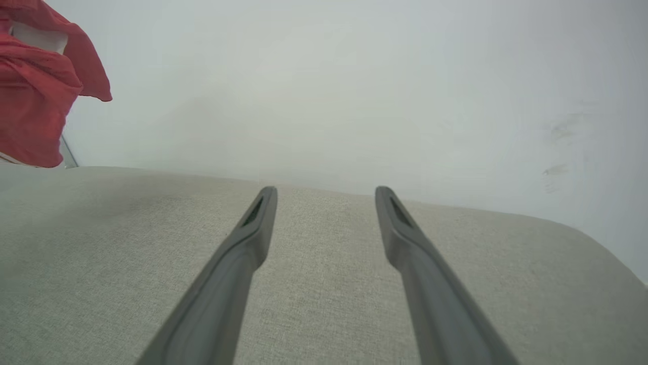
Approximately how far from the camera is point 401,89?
1.695ft

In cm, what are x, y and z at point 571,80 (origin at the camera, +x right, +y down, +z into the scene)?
(47.3, -18.8, 44.6)

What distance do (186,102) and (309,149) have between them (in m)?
0.341

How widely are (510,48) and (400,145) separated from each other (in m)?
0.269

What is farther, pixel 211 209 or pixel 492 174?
pixel 492 174

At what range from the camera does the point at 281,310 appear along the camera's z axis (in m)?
0.243

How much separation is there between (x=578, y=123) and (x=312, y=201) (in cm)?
55.5

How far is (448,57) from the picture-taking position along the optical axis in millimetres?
475

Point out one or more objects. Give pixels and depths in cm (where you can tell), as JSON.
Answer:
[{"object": "pale wall", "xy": [354, 75], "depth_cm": 52.4}, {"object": "garment", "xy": [35, 101]}]

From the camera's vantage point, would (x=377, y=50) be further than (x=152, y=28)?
No

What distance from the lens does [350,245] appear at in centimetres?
32.4

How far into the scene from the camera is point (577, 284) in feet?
0.923

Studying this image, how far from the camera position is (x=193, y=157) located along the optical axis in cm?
70.4

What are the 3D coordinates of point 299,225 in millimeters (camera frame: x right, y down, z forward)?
(-34, 67, 361)

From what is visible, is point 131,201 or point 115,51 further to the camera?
point 115,51

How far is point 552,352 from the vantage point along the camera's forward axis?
0.212 metres

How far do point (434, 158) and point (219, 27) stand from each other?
0.564 m

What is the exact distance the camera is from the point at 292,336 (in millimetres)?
221
